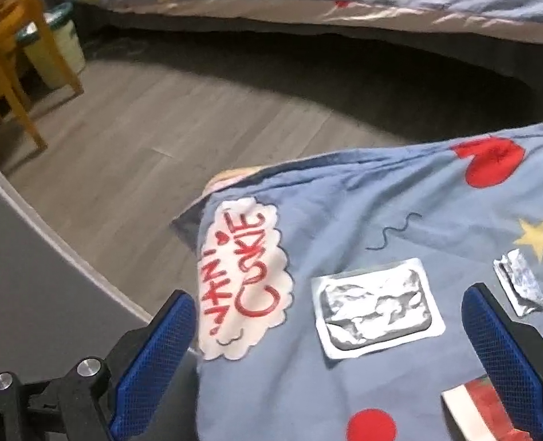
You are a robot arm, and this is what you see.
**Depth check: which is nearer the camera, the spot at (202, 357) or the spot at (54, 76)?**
the spot at (202, 357)

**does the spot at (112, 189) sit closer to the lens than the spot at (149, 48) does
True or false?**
true

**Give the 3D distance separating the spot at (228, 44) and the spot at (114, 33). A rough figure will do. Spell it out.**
twenty-seven inches

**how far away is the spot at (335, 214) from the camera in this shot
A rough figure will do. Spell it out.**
twelve inches

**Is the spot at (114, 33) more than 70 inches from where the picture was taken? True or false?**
false

